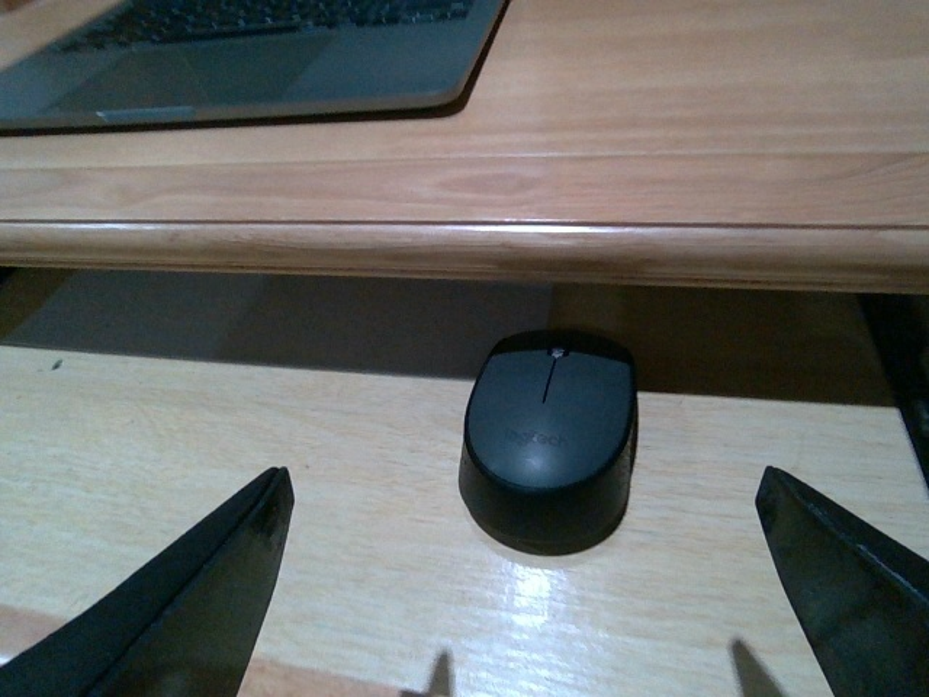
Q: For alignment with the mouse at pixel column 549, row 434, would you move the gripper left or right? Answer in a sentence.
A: The side of the gripper that the mouse at pixel column 549, row 434 is on is the right.
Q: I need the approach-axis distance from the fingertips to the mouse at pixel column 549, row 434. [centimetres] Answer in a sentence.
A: Ignoring sideways offset, the mouse at pixel column 549, row 434 is ahead of the fingertips along the tool axis by 7.7 centimetres.
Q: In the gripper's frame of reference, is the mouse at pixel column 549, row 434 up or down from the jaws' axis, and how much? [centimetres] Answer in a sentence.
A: For the arm to point straight at the mouse at pixel column 549, row 434, its up/down shift in the end effector's frame is 4.9 centimetres down.
